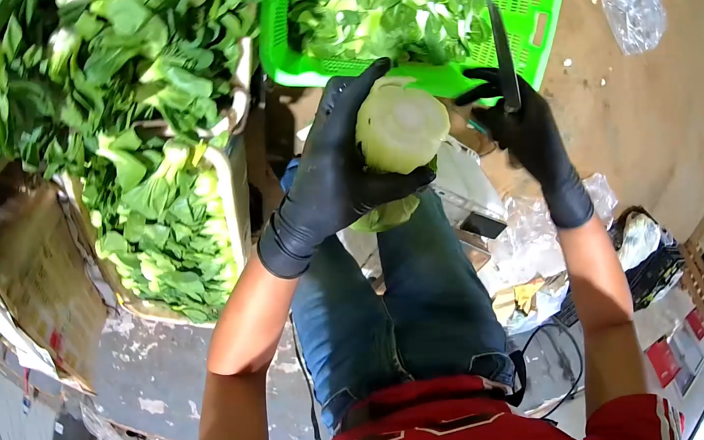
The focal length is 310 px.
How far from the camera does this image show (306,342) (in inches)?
20.23

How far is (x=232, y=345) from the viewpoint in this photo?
0.27 metres

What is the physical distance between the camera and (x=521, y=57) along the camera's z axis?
0.68m

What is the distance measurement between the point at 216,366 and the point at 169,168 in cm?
35.8

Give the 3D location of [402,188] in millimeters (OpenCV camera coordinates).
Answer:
(34, -21, 203)

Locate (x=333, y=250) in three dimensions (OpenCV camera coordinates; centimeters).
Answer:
(-4.1, 6.7, 66.1)

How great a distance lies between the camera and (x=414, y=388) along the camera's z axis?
0.34 metres

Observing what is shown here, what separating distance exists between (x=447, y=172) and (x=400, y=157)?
731 millimetres

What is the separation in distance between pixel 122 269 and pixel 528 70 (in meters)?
1.27

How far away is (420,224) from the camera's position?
21.64 inches

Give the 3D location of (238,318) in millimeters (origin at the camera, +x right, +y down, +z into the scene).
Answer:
(-108, 94, 265)

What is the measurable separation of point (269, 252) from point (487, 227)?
843mm

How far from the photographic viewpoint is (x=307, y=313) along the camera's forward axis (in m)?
0.53

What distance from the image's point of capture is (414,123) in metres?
0.18

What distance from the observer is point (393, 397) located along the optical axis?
346 millimetres

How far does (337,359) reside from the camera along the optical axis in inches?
17.43
